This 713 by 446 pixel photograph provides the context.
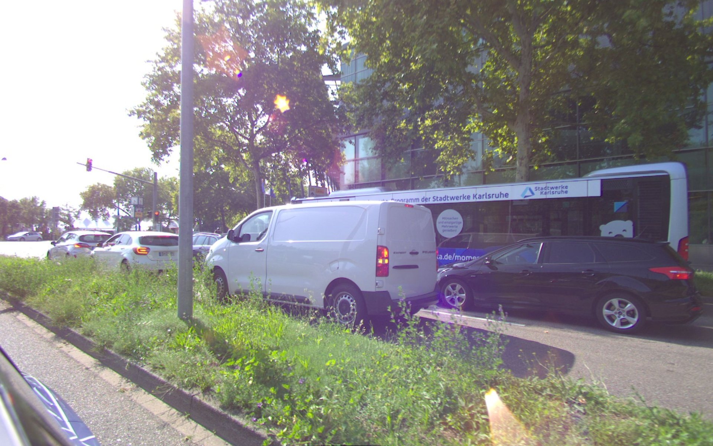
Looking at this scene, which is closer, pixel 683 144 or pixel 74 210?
pixel 683 144

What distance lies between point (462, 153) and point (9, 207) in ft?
304

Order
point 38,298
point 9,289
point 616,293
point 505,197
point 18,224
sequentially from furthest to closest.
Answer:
point 18,224 → point 505,197 → point 9,289 → point 38,298 → point 616,293

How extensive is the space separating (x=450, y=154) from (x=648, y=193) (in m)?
11.4

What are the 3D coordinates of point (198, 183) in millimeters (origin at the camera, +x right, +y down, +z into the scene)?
(-21155, -5186, 51250)

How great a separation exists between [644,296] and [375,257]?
4265 millimetres

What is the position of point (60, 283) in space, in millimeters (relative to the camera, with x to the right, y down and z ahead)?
(-6105, 1250, 7796)

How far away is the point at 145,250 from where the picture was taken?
10.2 meters

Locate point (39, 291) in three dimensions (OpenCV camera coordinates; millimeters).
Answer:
(-6168, 1349, 7347)

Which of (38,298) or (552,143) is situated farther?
(552,143)

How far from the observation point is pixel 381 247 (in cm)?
497

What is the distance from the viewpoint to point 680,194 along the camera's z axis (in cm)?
734

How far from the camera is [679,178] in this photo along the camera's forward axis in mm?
7358

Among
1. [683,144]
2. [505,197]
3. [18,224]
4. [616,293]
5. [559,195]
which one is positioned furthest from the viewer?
[18,224]

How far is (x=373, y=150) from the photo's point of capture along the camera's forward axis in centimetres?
1851

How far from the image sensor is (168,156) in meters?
22.6

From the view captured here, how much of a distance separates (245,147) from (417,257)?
20.2 m

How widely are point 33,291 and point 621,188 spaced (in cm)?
1229

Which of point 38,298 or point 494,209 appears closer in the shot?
point 38,298

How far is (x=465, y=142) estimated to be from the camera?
61.4 ft

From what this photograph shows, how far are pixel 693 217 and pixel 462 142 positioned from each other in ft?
39.8

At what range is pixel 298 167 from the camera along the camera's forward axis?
2675cm

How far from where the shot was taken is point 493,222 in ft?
36.5
